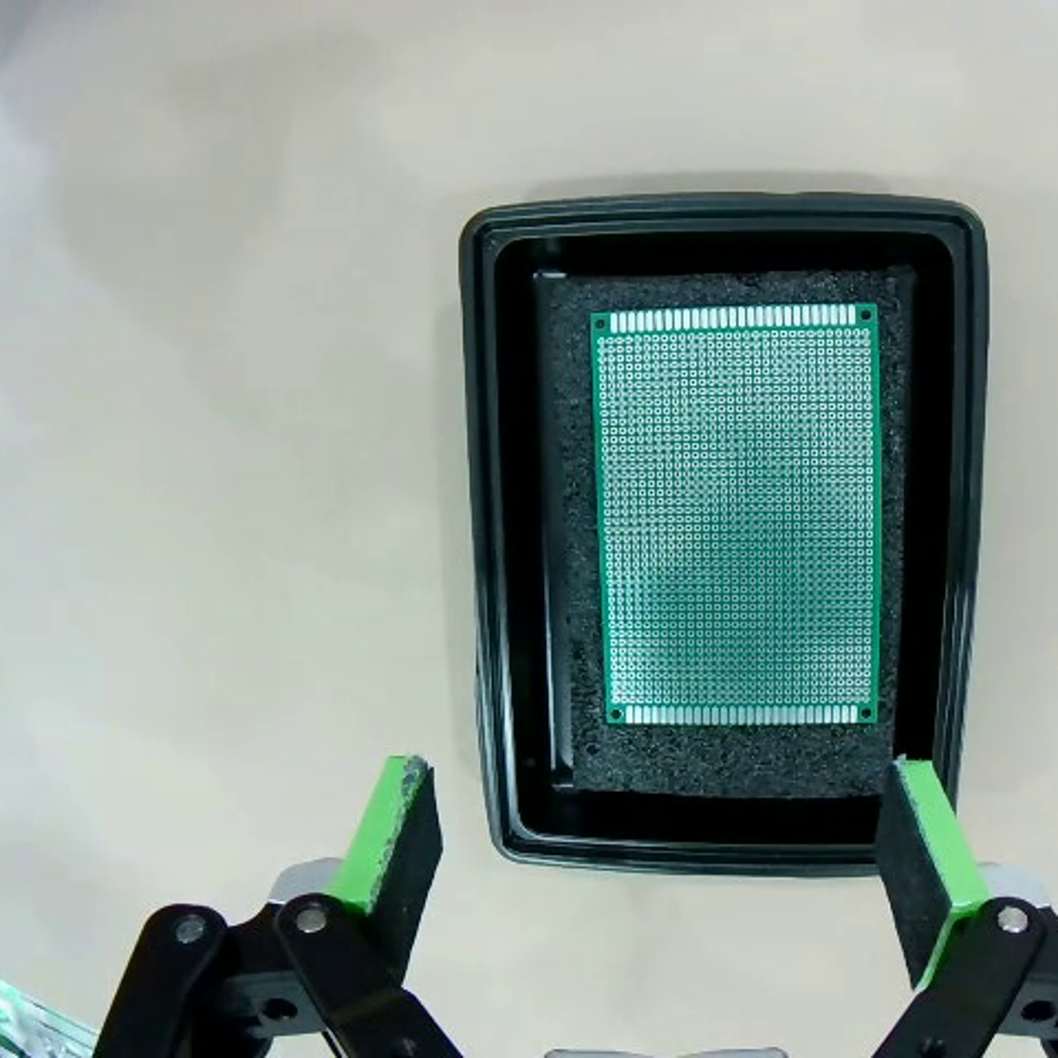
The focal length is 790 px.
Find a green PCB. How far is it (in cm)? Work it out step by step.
Position in the image: (735, 514)
Edges: (734, 306), (742, 723)
Size in the image = √((742 - 734)² + (723 - 306)²) = 417 px
Actual size ≈ 11.8 cm
Distance = focal length · actual size / size in the image = 790 · 11.8 / 417 = 22.4 cm
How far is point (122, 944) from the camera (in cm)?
30.6
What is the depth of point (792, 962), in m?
0.254
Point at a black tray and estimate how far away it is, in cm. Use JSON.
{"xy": [497, 530], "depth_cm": 21.4}
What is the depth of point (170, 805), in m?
0.282
